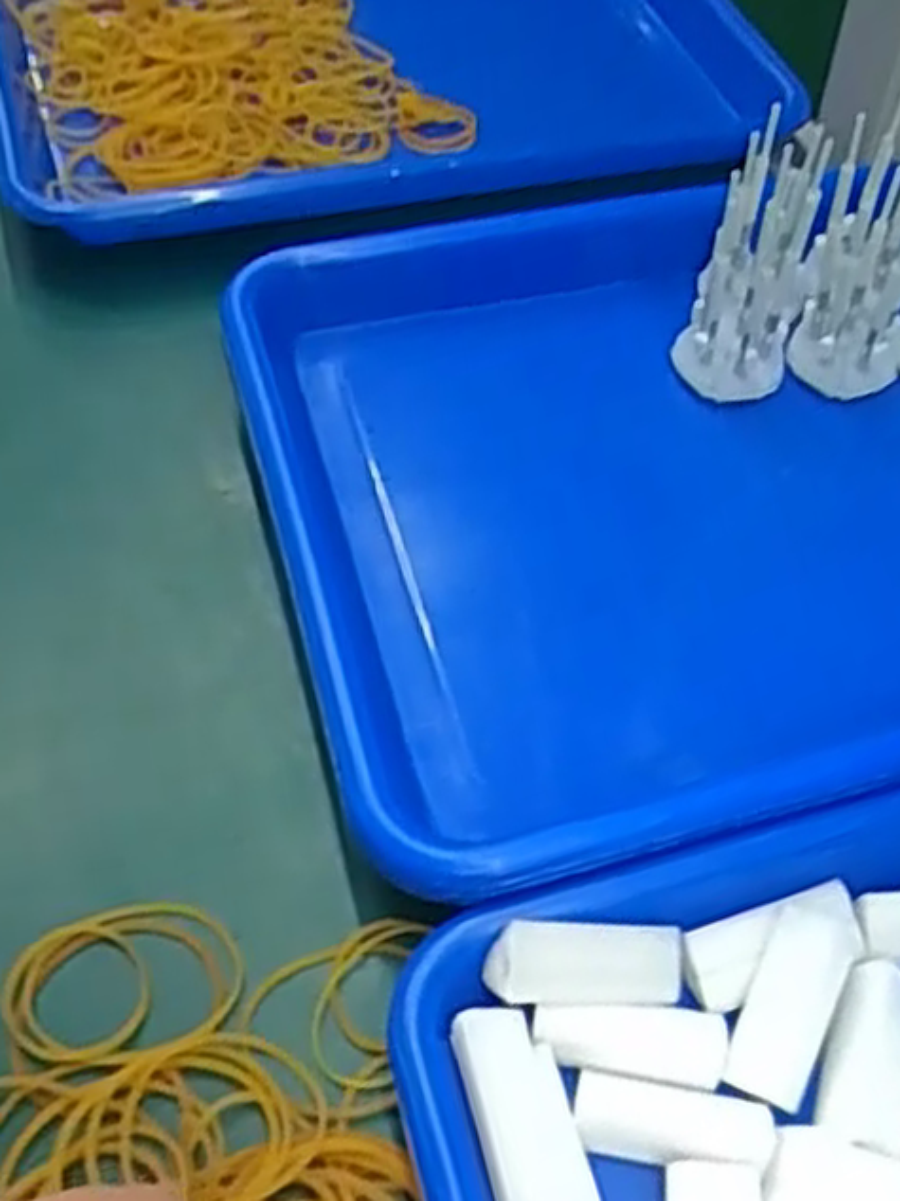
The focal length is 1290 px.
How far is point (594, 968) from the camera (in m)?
0.299
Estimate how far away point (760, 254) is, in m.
0.425
